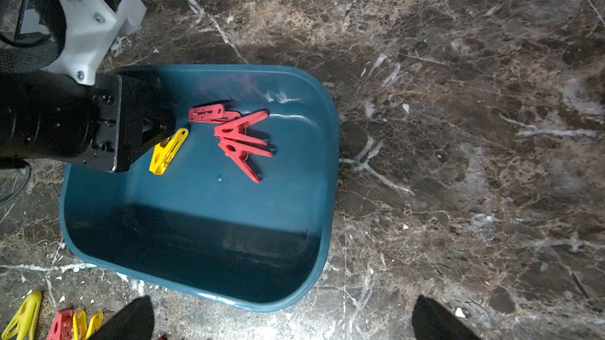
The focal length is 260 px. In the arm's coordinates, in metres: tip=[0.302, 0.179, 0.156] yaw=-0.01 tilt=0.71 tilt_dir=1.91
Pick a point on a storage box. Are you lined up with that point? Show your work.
Storage box: pixel (194, 210)
Where the gripper would land if lowered straight down: (317, 267)
Offset right in the image ≈ -0.136 m
Offset up in the image ≈ 0.036 m
Image right, in the arm's axes = (cos(yaw), sin(yaw)) = (cos(-0.01), sin(-0.01)) = (1.000, -0.010)
Image up, in the arm's axes = (-sin(yaw), cos(yaw)) = (0.010, 1.000)
Move = offset right * image right + offset up * image up = -0.136 * (1.000, -0.010) + 0.036 * (0.010, 1.000) = (-0.136, 0.037) m
Target = tip + move = (0.302, 0.179) + (-0.136, 0.037) = (0.166, 0.216) m
Distance to move = sqrt((-0.136)^2 + 0.037^2) = 0.141 m
Lined up (within 0.02 m)? 0.141 >= 0.02, so no
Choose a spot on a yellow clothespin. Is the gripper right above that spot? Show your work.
Yellow clothespin: pixel (166, 152)
Where the gripper would land if lowered straight down: (317, 267)
Offset right in the image ≈ -0.164 m
Offset up in the image ≈ 0.090 m
Image right, in the arm's axes = (cos(yaw), sin(yaw)) = (cos(-0.01), sin(-0.01)) = (1.000, -0.010)
Image up, in the arm's axes = (-sin(yaw), cos(yaw)) = (0.010, 1.000)
Move = offset right * image right + offset up * image up = -0.164 * (1.000, -0.010) + 0.090 * (0.010, 1.000) = (-0.163, 0.092) m
Target = tip + move = (0.302, 0.179) + (-0.163, 0.092) = (0.139, 0.271) m
Distance to move = sqrt((-0.163)^2 + 0.092^2) = 0.187 m
Lined up (within 0.02 m)? 0.187 >= 0.02, so no
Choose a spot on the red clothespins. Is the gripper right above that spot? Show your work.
Red clothespins: pixel (240, 138)
Where the gripper would land if lowered straight down: (317, 267)
Offset right in the image ≈ -0.081 m
Offset up in the image ≈ 0.099 m
Image right, in the arm's axes = (cos(yaw), sin(yaw)) = (cos(-0.01), sin(-0.01)) = (1.000, -0.010)
Image up, in the arm's axes = (-sin(yaw), cos(yaw)) = (0.010, 1.000)
Move = offset right * image right + offset up * image up = -0.081 * (1.000, -0.010) + 0.099 * (0.010, 1.000) = (-0.080, 0.100) m
Target = tip + move = (0.302, 0.179) + (-0.080, 0.100) = (0.222, 0.279) m
Distance to move = sqrt((-0.080)^2 + 0.100^2) = 0.128 m
Lined up (within 0.02 m)? 0.128 >= 0.02, so no
